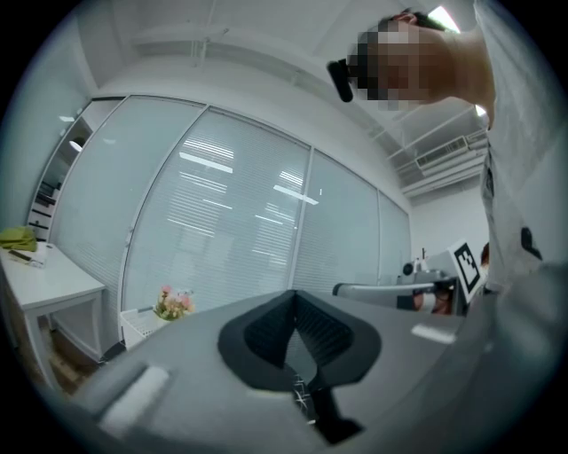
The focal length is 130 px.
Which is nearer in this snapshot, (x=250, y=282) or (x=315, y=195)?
(x=250, y=282)

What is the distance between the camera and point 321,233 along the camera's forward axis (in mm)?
1181

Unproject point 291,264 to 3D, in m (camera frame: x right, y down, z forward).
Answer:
(0.021, 0.305, 1.007)

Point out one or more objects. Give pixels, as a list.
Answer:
- flowers [172, 302]
- basket [137, 324]

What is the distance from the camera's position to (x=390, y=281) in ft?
4.961

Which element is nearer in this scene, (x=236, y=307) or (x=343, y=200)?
(x=236, y=307)

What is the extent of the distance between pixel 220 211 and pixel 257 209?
27.3 cm

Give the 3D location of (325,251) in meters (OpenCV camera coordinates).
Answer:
(0.325, 0.233, 1.157)

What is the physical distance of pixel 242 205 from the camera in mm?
955

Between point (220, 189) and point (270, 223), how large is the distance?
0.457 metres

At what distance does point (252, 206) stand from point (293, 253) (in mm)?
482

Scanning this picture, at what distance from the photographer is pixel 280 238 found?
1018 mm

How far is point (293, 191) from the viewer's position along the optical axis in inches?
45.64

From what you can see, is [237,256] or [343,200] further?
[343,200]

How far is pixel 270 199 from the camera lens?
105.4 cm

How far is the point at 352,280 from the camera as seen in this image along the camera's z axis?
1219 mm

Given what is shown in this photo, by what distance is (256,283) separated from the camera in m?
0.877

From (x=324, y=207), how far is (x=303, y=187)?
0.285 meters
